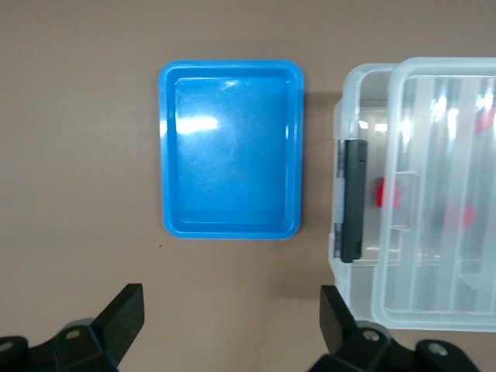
Compute the distance along the gripper's forward axis from the finger tips to the tray at (x=231, y=147).
[A] 435 mm
[B] 224 mm
[A] 435 mm
Is 700 mm more than the distance from the fingertips to the latch at (x=353, y=198)?
[A] Yes
[B] No
[A] Yes
How far laterally do the gripper fingers have to travel to be aligned with the tray at (x=231, y=147)?
[A] 28 mm right
[B] 28 mm left
[B] 28 mm left
For alignment with the tray at (x=231, y=147), how much vertical motion in the tool frame does the gripper need?
[A] 106 mm down
[B] 106 mm up
[B] 106 mm up
